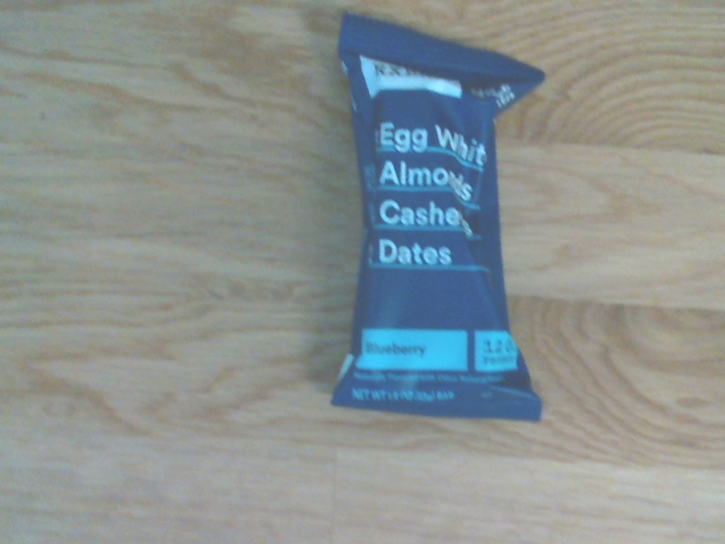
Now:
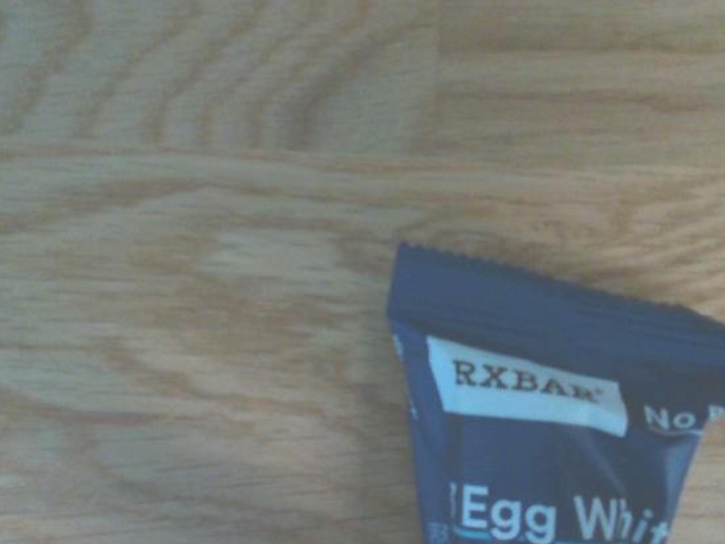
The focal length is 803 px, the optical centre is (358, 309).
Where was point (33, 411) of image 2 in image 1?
[131, 102]
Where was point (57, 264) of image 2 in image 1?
[146, 20]
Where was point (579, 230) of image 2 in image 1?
[440, 16]
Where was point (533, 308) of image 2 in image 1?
[411, 42]
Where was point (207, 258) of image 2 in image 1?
[231, 21]
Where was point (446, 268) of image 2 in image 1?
[366, 23]
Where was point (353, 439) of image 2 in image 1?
[313, 126]
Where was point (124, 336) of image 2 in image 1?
[183, 62]
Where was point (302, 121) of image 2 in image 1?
out of view
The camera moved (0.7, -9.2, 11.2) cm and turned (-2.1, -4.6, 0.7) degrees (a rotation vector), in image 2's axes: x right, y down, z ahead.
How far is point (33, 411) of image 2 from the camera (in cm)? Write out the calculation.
Match in image 1: (131, 102)
Lens distortion: small
With the camera's turn undone = (131, 102) rotated by (2.1, 4.6, -0.7) degrees = (195, 77)
Parallax in y = 77 − 411 = -334 px
Pixels from centre = 77 − 309 = -232 px
Depth = (focal length × move down − pixels from centre × move ahead) ÷ parallax = (803 × (-9.2) − (-232) × 11.2) ÷ (-334) = (-7387.6 − (-2598.4)) ÷ (-334) = -4789.2 ÷ (-334) = 14.3 cm
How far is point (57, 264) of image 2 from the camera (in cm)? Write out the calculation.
Match in image 1: (146, 20)
Lens distortion: small
With the camera's turn undone = (146, 20) rotated by (2.1, 4.6, -0.7) degrees = (208, -6)
Parallax in y = -6 − 264 = -270 px
Pixels from centre = -6 − 309 = -315 px
Depth = (focal length × move down − pixels from centre × move ahead) ÷ parallax = (803 × (-9.2) − (-315) × 11.2) ÷ (-270) = (-7387.6 − (-3528)) ÷ (-270) = -3859.6 ÷ (-270) = 14.3 cm
